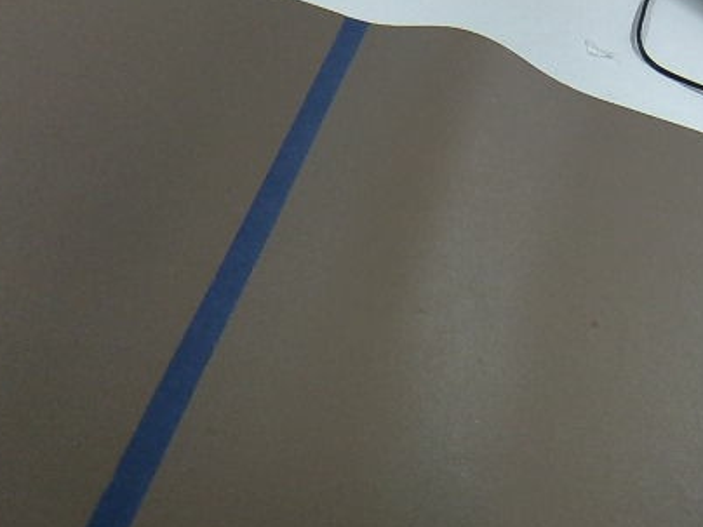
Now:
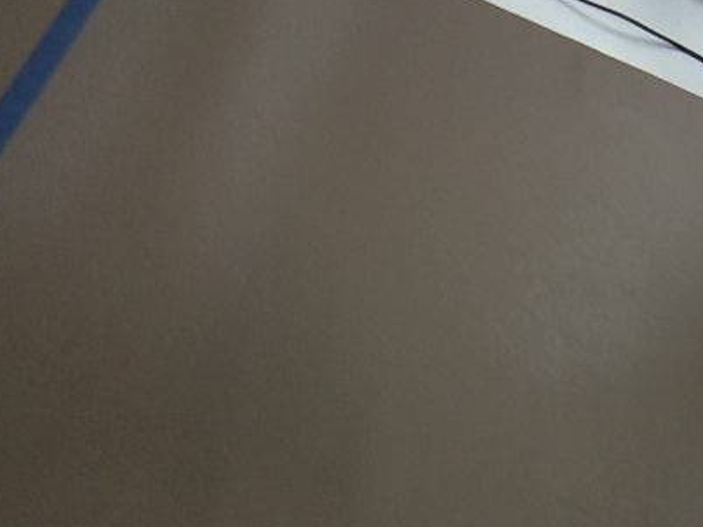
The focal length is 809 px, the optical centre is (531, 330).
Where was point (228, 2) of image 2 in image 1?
[425, 163]
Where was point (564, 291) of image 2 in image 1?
out of view
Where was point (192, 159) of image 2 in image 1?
[403, 342]
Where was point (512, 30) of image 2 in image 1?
out of view
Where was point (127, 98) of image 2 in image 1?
[333, 280]
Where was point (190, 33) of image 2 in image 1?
[390, 201]
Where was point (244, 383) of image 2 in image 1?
out of view
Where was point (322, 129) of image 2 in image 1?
[534, 293]
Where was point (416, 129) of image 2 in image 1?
[632, 282]
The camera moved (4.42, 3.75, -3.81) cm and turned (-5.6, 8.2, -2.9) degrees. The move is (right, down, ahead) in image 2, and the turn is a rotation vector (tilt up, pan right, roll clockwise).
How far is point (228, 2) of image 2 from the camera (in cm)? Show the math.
In image 1: (425, 163)
Lens distortion: small
Without the rotation = (425, 163) rotated by (5.6, -8.2, 2.9) degrees = (311, 64)
Parallax in x = 311 - 228 = 83 px
Pixels from centre = 311 - 531 = -220 px
Depth = (focal length * move right - pixels from centre * move ahead) / parallax = (809 * 4.42 - (-220) * (-3.81)) / 83 = (3575.78 - 838.2) / 83 = 2737.58 / 83 = 33.0 cm
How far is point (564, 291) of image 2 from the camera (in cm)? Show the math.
In image 1: out of view, so can't triangulate
Estimated depth: about 33.6 cm
